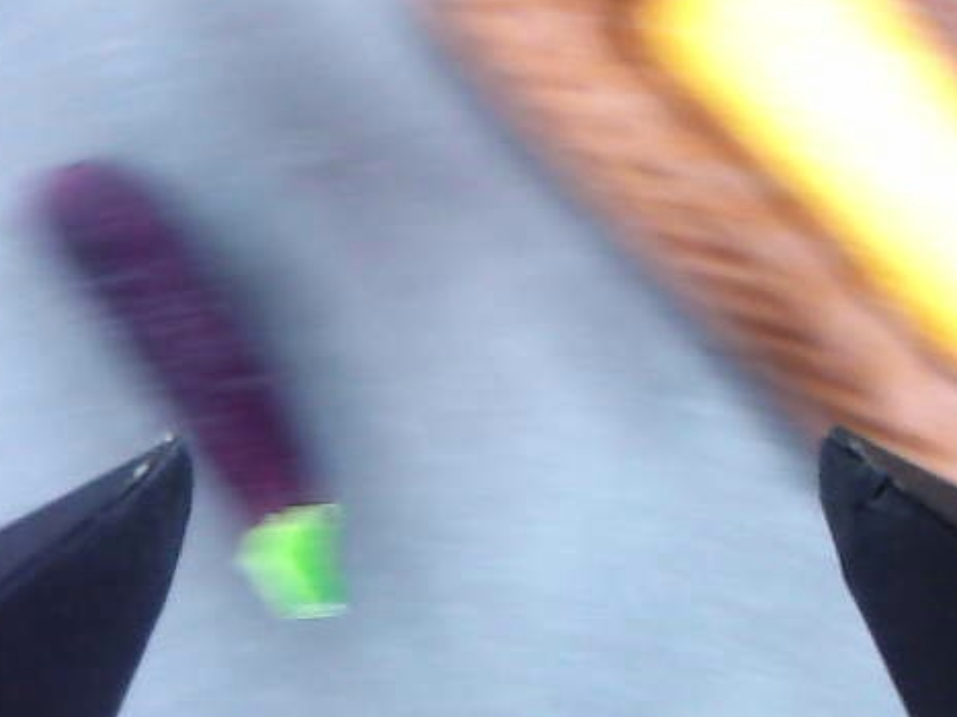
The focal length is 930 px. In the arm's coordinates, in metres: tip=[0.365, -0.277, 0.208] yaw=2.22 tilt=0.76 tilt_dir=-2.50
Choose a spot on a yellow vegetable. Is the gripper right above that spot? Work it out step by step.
Yellow vegetable: at (886, 214)
Going straight down, the gripper lands at: (507, 583)
Offset right in the image ≈ 0.118 m
Offset up in the image ≈ 0.105 m
Image right, in the arm's axes = (cos(yaw), sin(yaw)) = (cos(2.22), sin(2.22)) = (-0.605, 0.797)
Image up, in the arm's axes = (-sin(yaw), cos(yaw)) = (-0.797, -0.605)
Move = offset right × image right + offset up × image up = 0.118 × (-0.605, 0.797) + 0.105 × (-0.797, -0.605) = (-0.155, 0.031) m
Target = tip + move = (0.365, -0.277) + (-0.155, 0.031) = (0.210, -0.246) m
Length of the move = √((-0.155)² + 0.031²) = 0.158 m
Lined up (within 0.02 m)? 0.158 ≥ 0.02, so no
